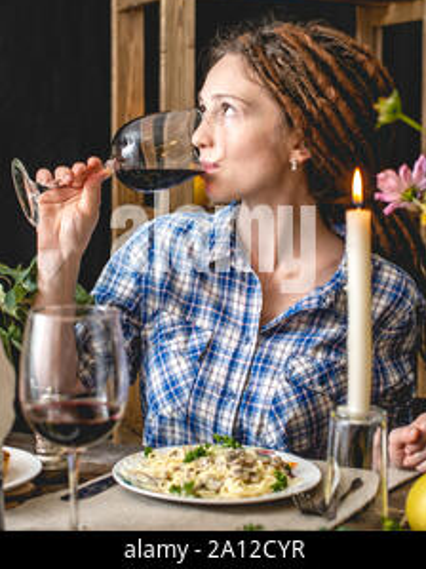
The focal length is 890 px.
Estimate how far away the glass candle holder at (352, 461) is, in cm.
88.5
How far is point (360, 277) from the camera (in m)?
0.86
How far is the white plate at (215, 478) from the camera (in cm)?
103.4
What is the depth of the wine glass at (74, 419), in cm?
79.6
